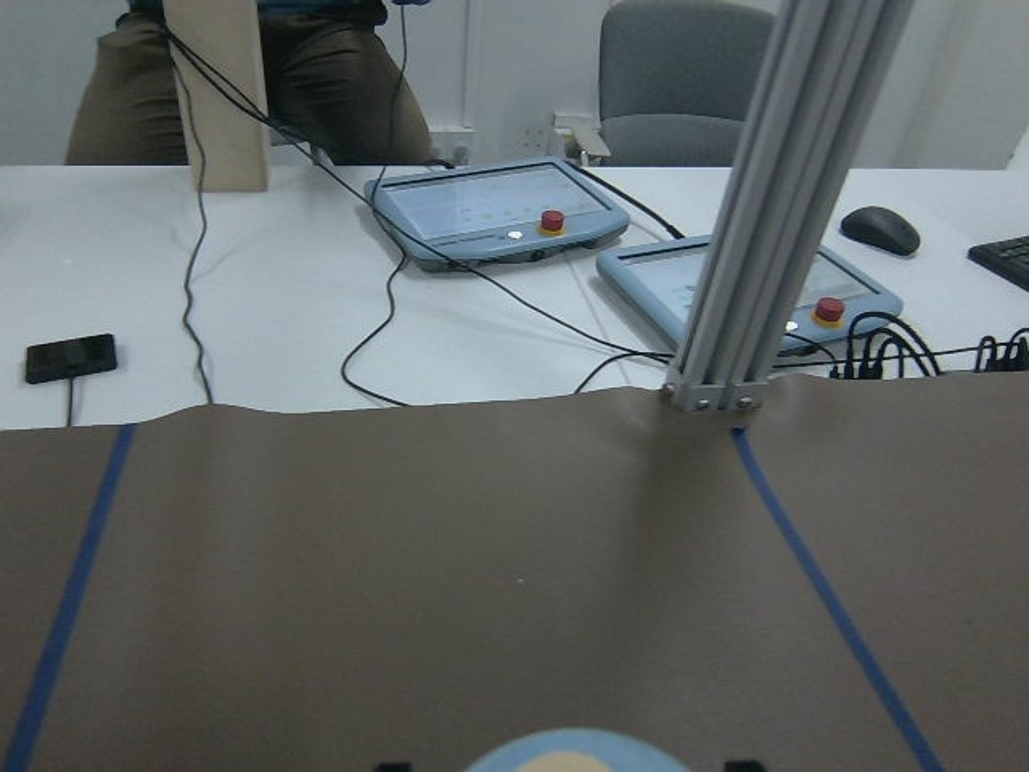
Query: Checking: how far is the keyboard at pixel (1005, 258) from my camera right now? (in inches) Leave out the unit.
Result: 38
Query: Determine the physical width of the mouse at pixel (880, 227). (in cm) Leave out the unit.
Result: 6
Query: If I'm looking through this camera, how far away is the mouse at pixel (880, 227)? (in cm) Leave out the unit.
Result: 100
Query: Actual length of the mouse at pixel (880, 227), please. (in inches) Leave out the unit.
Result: 4
